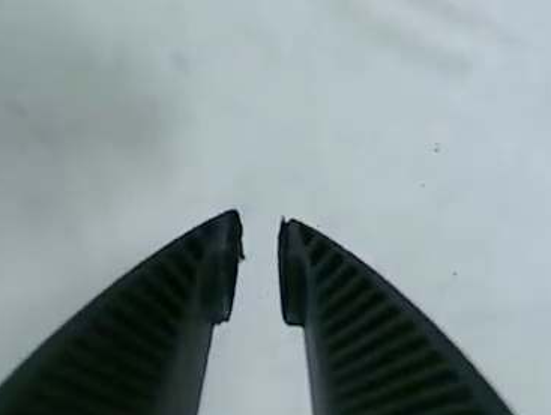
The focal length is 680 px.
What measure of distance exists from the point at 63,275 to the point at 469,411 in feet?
0.373

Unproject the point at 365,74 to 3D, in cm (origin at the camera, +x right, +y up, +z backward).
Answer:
(2.2, 3.3, -16.6)

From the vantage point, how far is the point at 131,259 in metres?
0.172

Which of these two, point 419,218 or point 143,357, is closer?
point 143,357

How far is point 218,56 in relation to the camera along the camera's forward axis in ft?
0.523

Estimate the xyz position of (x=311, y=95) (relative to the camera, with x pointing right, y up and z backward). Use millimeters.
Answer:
(9, 28, -165)

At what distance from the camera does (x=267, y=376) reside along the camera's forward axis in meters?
0.193

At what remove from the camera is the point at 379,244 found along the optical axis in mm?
183

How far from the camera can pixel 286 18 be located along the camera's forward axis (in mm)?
159

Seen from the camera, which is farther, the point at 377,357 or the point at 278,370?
the point at 278,370

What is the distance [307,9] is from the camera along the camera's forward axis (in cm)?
15.9

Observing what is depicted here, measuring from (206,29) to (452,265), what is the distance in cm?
9.3

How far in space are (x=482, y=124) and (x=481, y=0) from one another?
0.032m

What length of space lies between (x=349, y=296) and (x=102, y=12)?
0.089m

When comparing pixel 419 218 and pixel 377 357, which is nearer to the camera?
pixel 377 357

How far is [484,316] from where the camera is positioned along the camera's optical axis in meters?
0.196

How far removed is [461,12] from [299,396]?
11.4 cm

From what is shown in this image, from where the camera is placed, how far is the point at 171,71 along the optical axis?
6.26 inches

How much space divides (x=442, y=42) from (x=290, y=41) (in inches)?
1.52

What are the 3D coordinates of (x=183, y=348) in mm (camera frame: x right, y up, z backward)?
(-14, -21, -106)

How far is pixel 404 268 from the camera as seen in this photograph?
0.612 feet
